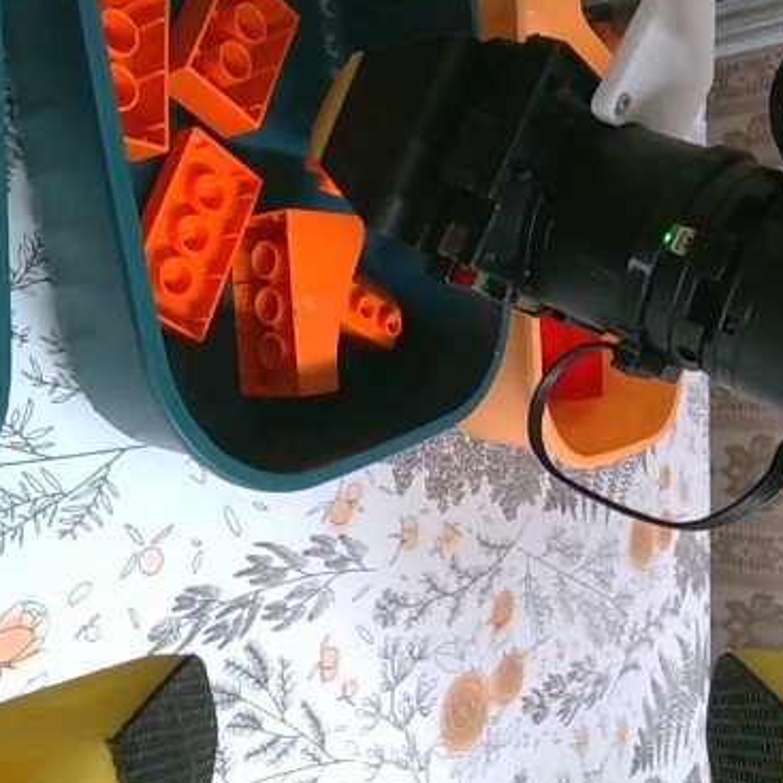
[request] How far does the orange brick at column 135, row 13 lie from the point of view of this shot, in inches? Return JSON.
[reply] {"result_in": 9.6}
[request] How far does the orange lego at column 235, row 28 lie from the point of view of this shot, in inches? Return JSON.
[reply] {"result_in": 10.8}
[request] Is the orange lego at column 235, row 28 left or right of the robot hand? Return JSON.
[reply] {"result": "left"}
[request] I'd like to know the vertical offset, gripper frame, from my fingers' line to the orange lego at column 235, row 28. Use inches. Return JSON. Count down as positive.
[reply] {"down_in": -2.3}
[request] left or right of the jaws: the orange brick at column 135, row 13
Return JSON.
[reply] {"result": "left"}
